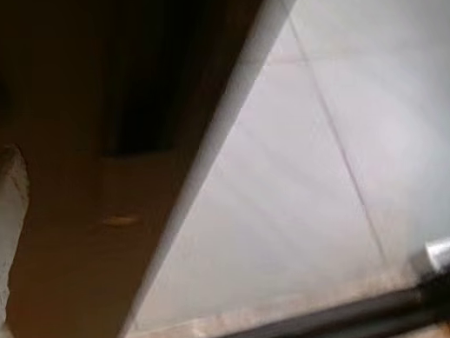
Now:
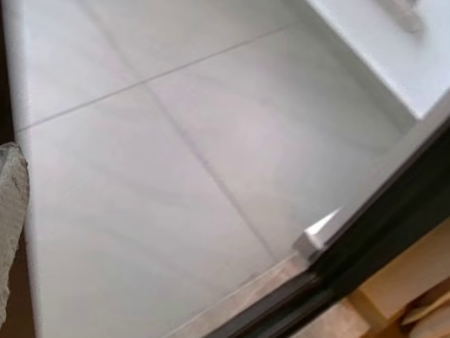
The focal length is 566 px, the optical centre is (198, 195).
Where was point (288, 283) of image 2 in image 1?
[393, 293]
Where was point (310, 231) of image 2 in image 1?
[431, 250]
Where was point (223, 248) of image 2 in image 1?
[339, 238]
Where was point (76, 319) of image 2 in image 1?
[184, 260]
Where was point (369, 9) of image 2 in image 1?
out of view
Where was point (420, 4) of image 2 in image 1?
out of view
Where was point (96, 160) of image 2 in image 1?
[242, 120]
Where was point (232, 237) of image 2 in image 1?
[350, 231]
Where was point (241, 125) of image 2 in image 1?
[389, 126]
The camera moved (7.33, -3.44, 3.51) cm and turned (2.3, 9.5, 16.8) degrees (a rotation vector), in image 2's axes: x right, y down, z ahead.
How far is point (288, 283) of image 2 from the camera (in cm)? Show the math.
Same point in image 1: (393, 293)
Lens distortion: small
With the camera's turn undone = (393, 293) rotated by (-2.3, -9.5, -16.8) degrees = (317, 266)
Disparity in x = 317 − 288 = 29 px
Pixels from centre = 317 − 198 = 119 px
Depth = (focal length × move right − pixels from centre × move ahead) / disparity = (566 × 7.33 − 119 × 3.51) / 29 = (4148.78 − 417.69) / 29 = 3731.09 / 29 = 128.7 cm
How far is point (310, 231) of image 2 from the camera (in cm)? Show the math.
Same point in image 1: (431, 250)
Lens distortion: small
With the camera's turn undone = (431, 250) rotated by (-2.3, -9.5, -16.8) degrees = (338, 216)
Disparity in x = 338 − 310 = 28 px
Pixels from centre = 338 − 198 = 140 px
Depth = (focal length × move right − pixels from centre × move ahead) / disparity = (566 × 7.33 − 140 × 3.51) / 28 = (4148.78 − 491.4) / 28 = 3657.38 / 28 = 130.6 cm
